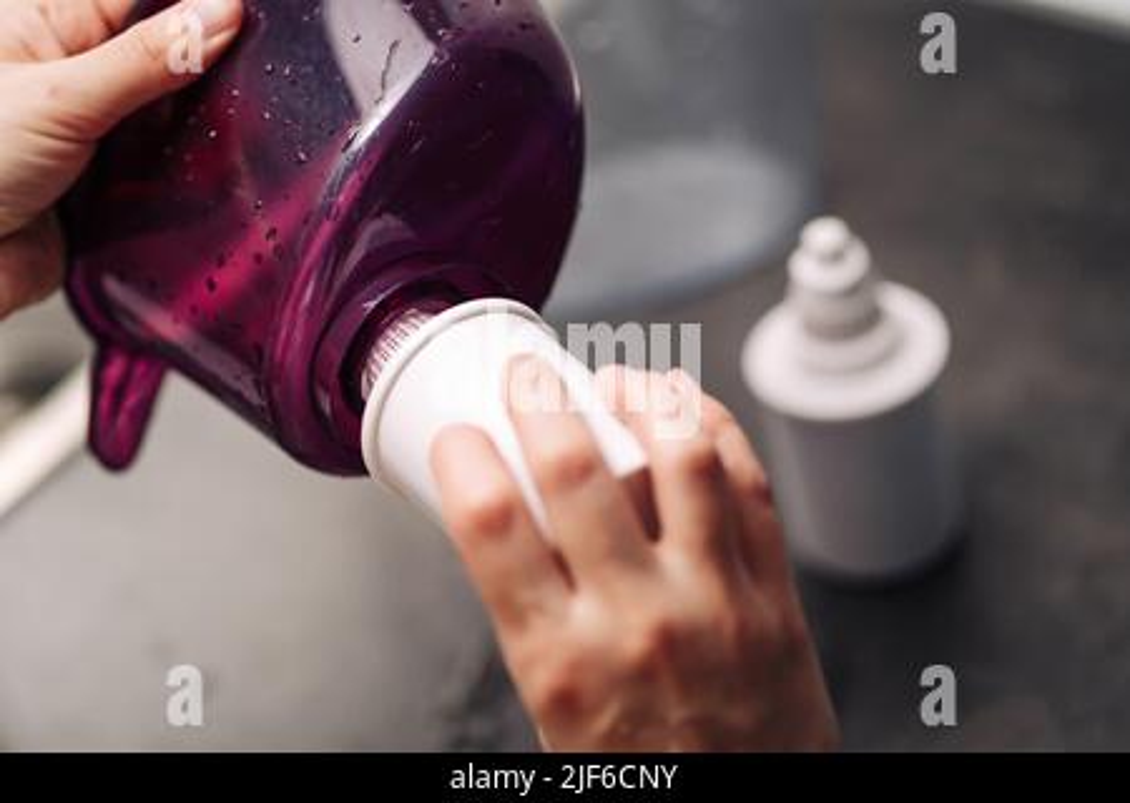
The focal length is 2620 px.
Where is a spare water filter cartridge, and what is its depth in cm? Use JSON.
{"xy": [855, 415], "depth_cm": 73.6}
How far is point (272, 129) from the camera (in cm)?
59.9
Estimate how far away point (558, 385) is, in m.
0.55
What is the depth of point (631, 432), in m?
0.55
